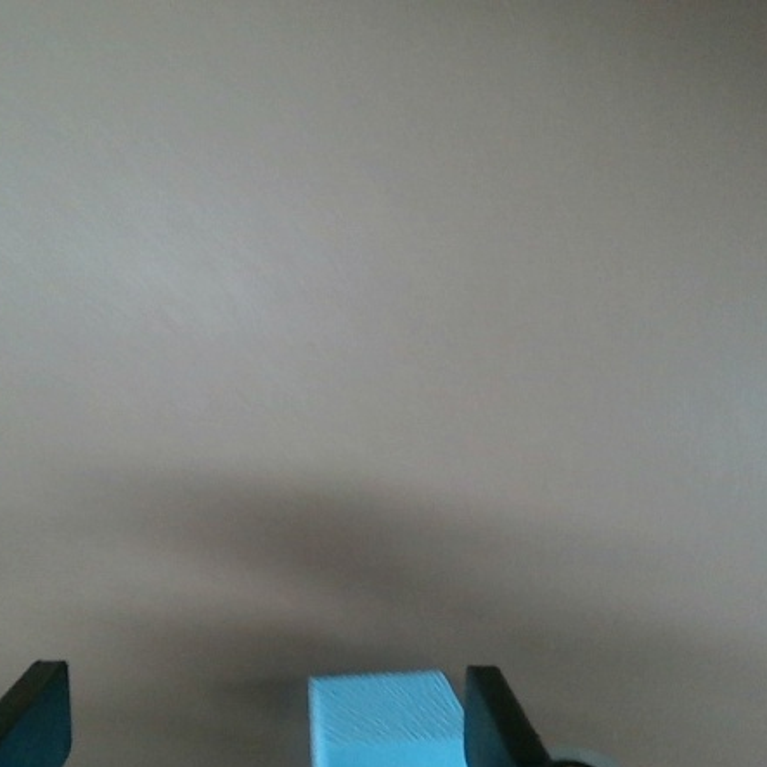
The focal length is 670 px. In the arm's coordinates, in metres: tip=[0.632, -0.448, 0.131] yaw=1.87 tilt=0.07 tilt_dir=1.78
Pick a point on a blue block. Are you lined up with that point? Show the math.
Blue block: pixel (385, 731)
Where the gripper would land: (269, 536)
Gap right in the image ≈ 0.038 m
Gap up in the image ≈ -0.046 m
Image right, in the arm's axes = (cos(yaw), sin(yaw)) = (cos(1.87), sin(1.87)) = (-0.295, 0.956)
Image up, in the arm's axes = (-sin(yaw), cos(yaw)) = (-0.956, -0.295)
Move = gap right × image right + gap up × image up = 0.038 × (-0.295, 0.956) + (-0.046) × (-0.956, -0.295) = (0.033, 0.050) m
Goal = tip + move = (0.632, -0.448) + (0.033, 0.050) = (0.665, -0.398) m
Length of the move = √(0.033² + 0.050²) = 0.060 m
Lined up (within 0.02 m)? 0.060 ≥ 0.02, so no
